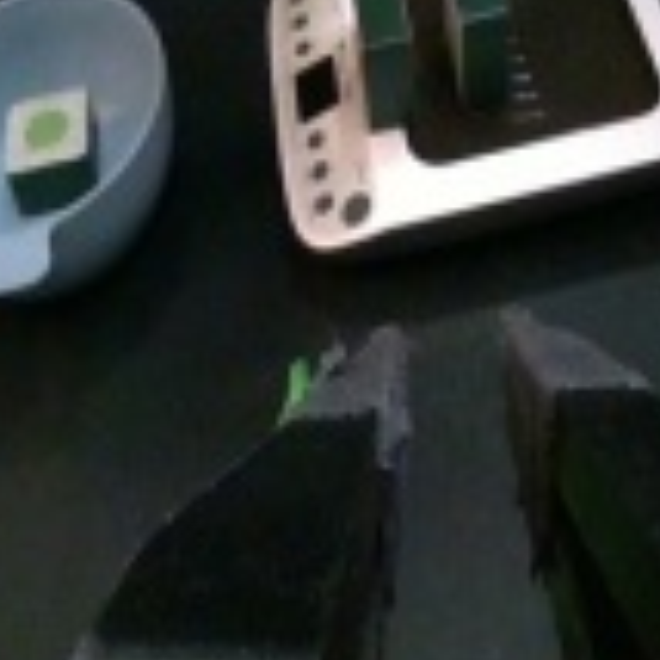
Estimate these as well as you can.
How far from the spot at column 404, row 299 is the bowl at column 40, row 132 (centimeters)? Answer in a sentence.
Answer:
The spot at column 404, row 299 lies at a distance from the bowl at column 40, row 132 of about 17.5 centimeters.
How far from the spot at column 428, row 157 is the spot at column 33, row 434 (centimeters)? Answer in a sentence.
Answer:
The spot at column 428, row 157 lies at a distance from the spot at column 33, row 434 of about 17.9 centimeters.
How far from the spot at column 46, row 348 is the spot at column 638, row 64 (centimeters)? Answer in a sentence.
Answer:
The spot at column 46, row 348 lies at a distance from the spot at column 638, row 64 of about 26.7 centimeters.
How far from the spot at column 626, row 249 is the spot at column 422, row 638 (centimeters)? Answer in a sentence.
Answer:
The spot at column 626, row 249 lies at a distance from the spot at column 422, row 638 of about 15.0 centimeters.
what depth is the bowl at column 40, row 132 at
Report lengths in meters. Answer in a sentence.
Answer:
From the viewpoint of this photo, the bowl at column 40, row 132 is 0.442 meters away.
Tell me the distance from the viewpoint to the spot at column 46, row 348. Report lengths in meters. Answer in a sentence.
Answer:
In camera coordinates, the spot at column 46, row 348 has a depth of 0.416 meters.
